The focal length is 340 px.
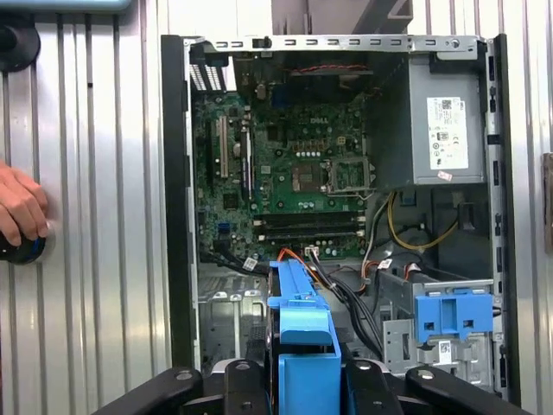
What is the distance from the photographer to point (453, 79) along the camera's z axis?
370 millimetres

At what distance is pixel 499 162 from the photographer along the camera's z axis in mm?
361

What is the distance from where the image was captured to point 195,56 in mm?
361

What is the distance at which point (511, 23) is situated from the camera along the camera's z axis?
54.3cm

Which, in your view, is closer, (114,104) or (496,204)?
(496,204)

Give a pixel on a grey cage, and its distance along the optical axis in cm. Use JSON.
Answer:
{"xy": [406, 332], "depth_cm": 35.9}

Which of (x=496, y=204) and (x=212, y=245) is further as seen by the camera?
(x=212, y=245)

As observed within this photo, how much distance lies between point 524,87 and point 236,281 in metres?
0.543

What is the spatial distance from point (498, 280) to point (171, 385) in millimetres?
374

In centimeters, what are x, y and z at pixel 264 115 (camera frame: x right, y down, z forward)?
(-1.4, -14.0, 49.9)

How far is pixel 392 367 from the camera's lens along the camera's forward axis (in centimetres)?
35.9

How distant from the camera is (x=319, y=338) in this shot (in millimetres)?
118

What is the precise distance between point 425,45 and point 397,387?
356 millimetres

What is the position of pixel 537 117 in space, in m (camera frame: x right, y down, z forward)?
(0.423, -0.151, 0.544)

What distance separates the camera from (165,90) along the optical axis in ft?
1.096

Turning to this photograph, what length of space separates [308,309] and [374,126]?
1.311ft

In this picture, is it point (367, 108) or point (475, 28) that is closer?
point (367, 108)

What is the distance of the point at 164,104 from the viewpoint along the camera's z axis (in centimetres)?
33.4
